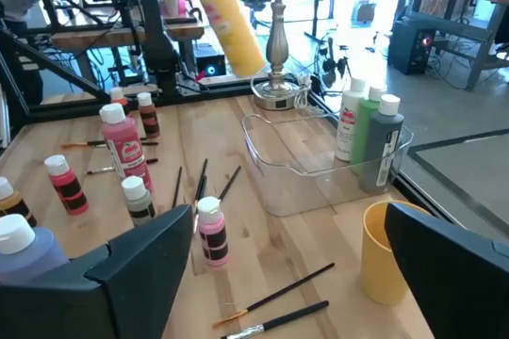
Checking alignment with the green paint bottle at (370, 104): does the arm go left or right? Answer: Right, I think.
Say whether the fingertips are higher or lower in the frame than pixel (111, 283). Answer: The fingertips are higher in the frame.
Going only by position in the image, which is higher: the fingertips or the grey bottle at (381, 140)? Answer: In the image, the grey bottle at (381, 140) appears higher than the fingertips.
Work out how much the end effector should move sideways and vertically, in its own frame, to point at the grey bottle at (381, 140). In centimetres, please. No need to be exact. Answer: It's 16 cm to the right and 7 cm down.
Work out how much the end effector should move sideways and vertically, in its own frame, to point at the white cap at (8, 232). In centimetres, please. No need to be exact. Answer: Aligning the claw with the white cap at (8, 232) in gripper coordinates takes 22 cm to the left and 8 cm down.
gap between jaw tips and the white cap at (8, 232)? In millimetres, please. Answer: Around 263 mm to the white cap at (8, 232).
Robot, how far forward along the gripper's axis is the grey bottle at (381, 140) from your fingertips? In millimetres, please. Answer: That'd be 354 mm.
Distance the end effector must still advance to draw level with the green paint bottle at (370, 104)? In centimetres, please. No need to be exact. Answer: 40 cm along the approach axis.
